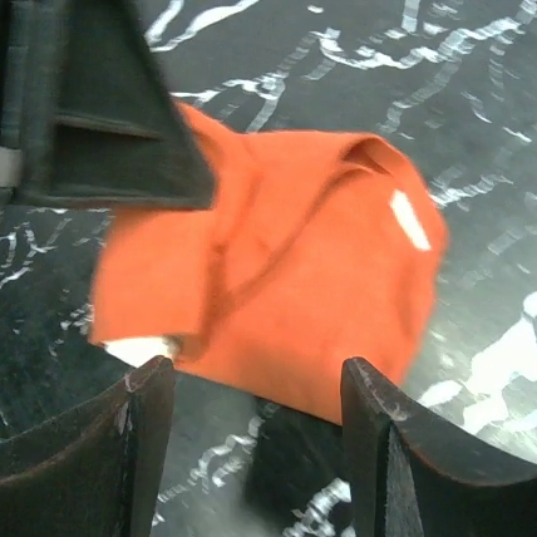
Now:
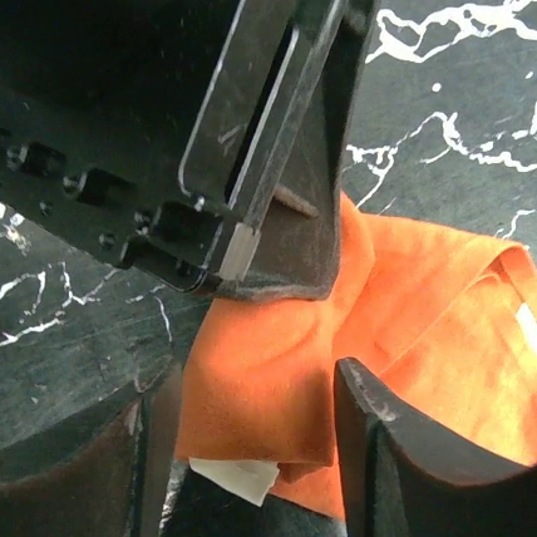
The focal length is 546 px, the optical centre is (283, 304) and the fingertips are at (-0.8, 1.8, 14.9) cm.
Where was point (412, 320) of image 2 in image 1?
[286, 216]
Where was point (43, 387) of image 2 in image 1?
[21, 320]
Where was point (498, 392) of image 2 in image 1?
[372, 268]
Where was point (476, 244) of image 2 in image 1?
[335, 141]
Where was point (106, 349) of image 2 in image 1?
[63, 284]
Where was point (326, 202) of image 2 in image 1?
[169, 126]
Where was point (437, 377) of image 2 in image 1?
[316, 263]
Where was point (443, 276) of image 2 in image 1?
[308, 174]
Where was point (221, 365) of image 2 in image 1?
[116, 270]
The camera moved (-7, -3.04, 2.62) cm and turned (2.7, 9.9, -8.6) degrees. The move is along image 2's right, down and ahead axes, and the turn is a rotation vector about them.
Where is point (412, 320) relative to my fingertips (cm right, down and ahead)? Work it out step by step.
Match in image 1: (286, 216)
Lens distortion: small
Without the rotation = (286, 216) rotated by (-2.7, -9.9, 8.6) degrees = (203, 236)
Parallax in x = 203 - 412 = -209 px
Pixels from centre = 203 - 283 = -80 px
Depth = (focal length * move right - pixels from centre * move ahead) / parallax = (546 * (-7) - (-80) * 2.62) / (-209) = (-3822 - (-209.6)) / (-209) = -3612.4 / (-209) = 17.3 cm
Right of the camera = (x - centre x) * depth / focal length = (412 - 283) * 17.3 / 546 = 4.1 cm
Down from the camera = (y - centre y) * depth / focal length = (320 - 304) * 17.3 / 546 = 0.5 cm
Offset = (right, down, depth) - fingertips = (4.1, 0.5, 17.3) - (-0.8, 1.8, 14.9) = (4.9, -1.3, 2.4) cm
Between the fingers? no
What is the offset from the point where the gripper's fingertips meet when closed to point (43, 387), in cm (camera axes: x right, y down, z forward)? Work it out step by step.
Match in image 1: (21, 320)
Lens distortion: small
Without the rotation = (21, 320) rotated by (-2.7, -9.9, 8.6) degrees = (-108, 298)
Parallax in x = -108 - 43 = -151 px
Pixels from centre = -108 - 283 = -391 px
Depth = (focal length * move right - pixels from centre * move ahead) / parallax = (546 * (-7) - (-391) * 2.62) / (-151) = (-3822 - (-1024.42)) / (-151) = -2797.58 / (-151) = 18.5 cm
Right of the camera = (x - centre x) * depth / focal length = (43 - 283) * 18.5 / 546 = -8.1 cm
Down from the camera = (y - centre y) * depth / focal length = (387 - 304) * 18.5 / 546 = 2.8 cm
Offset = (right, down, depth) - fingertips = (-8.1, 2.8, 18.5) - (-0.8, 1.8, 14.9) = (-7.3, 1.0, 3.6) cm
Between the fingers? no
